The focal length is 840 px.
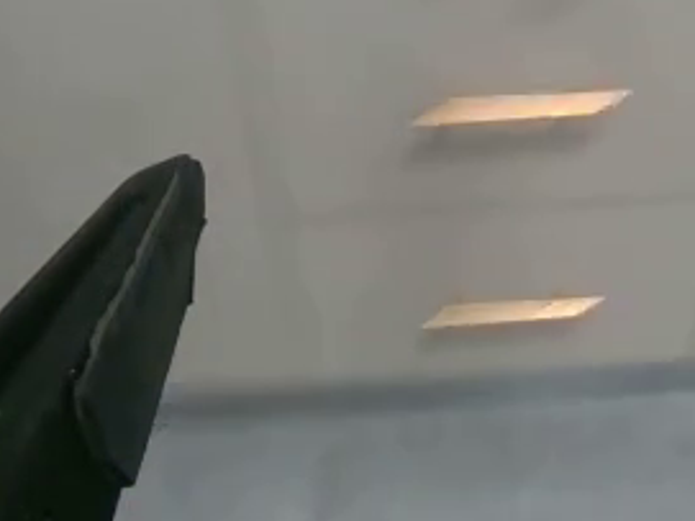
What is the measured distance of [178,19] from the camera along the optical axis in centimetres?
63.0

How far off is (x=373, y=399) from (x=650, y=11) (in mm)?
544

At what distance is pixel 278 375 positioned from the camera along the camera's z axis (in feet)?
2.886

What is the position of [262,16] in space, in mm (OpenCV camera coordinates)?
(-61, -180, 625)

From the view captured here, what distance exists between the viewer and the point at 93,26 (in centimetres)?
63.7

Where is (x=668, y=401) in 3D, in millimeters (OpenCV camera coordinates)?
(364, 161, 923)

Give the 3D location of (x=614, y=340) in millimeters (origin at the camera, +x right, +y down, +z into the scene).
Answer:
(274, 82, 839)

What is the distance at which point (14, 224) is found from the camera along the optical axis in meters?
0.759

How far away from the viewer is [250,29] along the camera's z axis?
63.3cm

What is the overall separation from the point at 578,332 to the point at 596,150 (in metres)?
0.222

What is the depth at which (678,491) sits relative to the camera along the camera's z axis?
2.744 ft

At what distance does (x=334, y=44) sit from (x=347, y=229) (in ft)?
0.589

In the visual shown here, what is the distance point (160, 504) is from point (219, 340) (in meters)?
0.196

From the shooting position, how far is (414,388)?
98.0 cm

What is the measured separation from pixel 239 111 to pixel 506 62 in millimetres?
215

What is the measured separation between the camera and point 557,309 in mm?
799

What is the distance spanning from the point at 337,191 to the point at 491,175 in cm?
13.3

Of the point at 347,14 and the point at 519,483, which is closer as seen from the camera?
the point at 347,14

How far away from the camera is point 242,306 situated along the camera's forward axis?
818mm

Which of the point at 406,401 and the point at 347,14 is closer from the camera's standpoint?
the point at 347,14

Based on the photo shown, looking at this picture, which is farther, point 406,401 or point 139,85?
point 406,401
